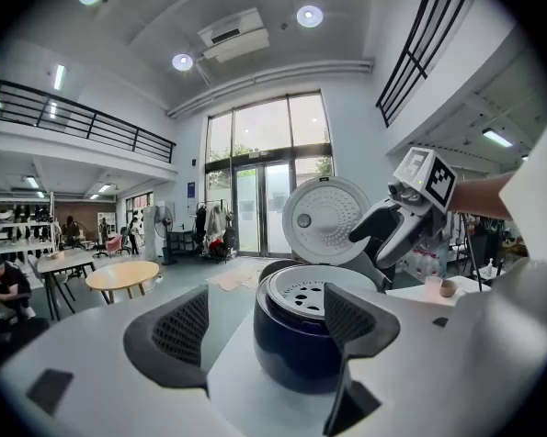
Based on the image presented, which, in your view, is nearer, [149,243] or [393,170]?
[393,170]

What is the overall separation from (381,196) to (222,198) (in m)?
4.69

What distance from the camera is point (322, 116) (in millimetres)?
3633

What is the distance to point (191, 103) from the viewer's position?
4075 millimetres

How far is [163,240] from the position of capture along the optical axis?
4152 millimetres

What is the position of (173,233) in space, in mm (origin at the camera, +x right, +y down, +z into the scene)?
(-3604, 551, 4386)

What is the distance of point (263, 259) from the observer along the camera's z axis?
12.936ft

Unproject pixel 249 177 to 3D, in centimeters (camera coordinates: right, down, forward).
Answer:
(-75.0, -129.2, 427.0)

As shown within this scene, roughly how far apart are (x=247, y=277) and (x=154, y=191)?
5957mm

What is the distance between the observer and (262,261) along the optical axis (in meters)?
3.80

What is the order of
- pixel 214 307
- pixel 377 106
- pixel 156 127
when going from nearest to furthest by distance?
pixel 214 307 → pixel 377 106 → pixel 156 127

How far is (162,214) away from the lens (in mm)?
4108

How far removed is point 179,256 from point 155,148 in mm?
4190

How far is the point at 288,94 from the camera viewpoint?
12.606 ft

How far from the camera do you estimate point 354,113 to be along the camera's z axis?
10.056 ft

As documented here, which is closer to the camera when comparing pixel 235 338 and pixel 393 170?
pixel 235 338

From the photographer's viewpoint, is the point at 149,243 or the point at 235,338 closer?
the point at 235,338

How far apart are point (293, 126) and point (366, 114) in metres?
2.17

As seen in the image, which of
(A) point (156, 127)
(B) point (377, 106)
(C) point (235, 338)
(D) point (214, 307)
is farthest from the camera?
(A) point (156, 127)

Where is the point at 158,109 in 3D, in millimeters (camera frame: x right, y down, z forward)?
(-4630, -4434, 3792)

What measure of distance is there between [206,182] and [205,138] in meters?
1.80

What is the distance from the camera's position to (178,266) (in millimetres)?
3305

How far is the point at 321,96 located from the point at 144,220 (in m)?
7.94
